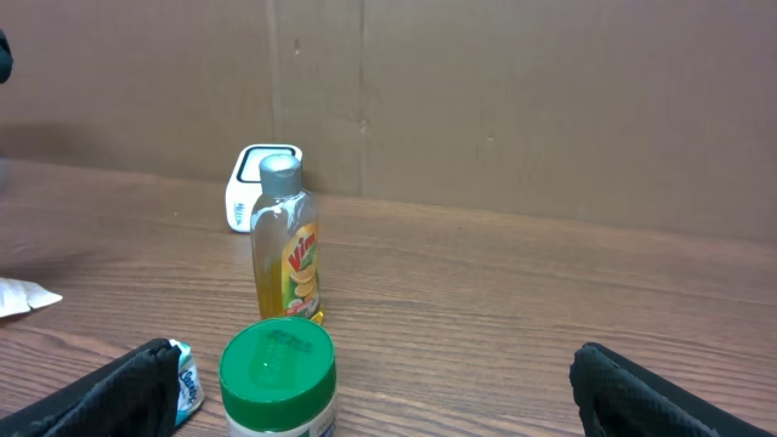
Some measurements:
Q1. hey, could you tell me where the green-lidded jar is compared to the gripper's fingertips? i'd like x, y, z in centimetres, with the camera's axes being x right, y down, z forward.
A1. (-6.0, 5.0, 12.2)

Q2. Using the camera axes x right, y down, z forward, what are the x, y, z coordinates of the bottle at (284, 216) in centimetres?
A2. (-7.6, 0.0, 29.9)

